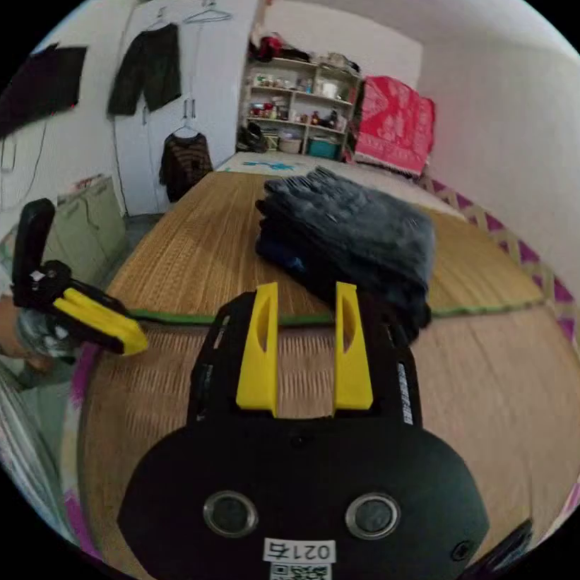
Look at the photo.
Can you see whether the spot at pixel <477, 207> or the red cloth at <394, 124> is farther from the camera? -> red cloth at <394, 124>
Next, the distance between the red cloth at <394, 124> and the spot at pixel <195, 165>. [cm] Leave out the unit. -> 218
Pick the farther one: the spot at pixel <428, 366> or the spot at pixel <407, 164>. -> spot at pixel <407, 164>
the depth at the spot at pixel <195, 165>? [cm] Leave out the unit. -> 167
